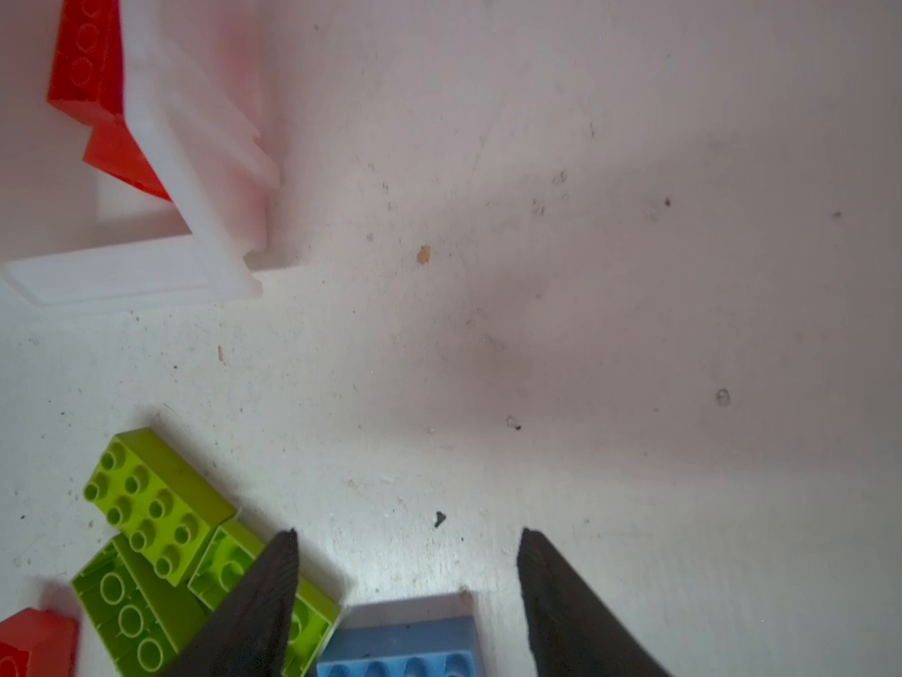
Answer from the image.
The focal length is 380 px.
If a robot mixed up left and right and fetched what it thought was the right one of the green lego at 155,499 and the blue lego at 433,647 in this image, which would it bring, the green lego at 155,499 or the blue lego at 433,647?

The green lego.

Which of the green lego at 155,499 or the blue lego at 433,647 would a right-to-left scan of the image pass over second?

The green lego.

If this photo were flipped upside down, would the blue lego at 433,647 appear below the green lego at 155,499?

No.

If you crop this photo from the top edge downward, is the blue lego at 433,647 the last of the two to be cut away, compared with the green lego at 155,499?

Yes.

